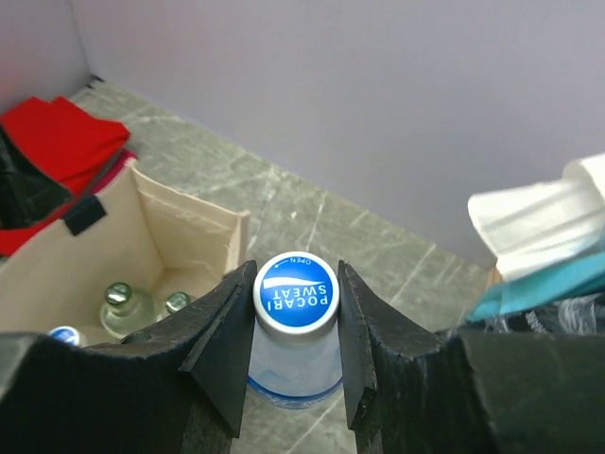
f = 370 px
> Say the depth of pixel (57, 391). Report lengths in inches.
Around 1.5 in.
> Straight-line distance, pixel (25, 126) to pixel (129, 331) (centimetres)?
That's roughly 46.4 cm.
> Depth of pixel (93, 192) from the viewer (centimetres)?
About 63.1 cm.
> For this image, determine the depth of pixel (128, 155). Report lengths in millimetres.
It's roughly 688 mm from the lens.
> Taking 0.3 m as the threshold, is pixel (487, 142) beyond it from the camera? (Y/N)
Y
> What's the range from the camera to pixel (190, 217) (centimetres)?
Looks like 40.3 cm.
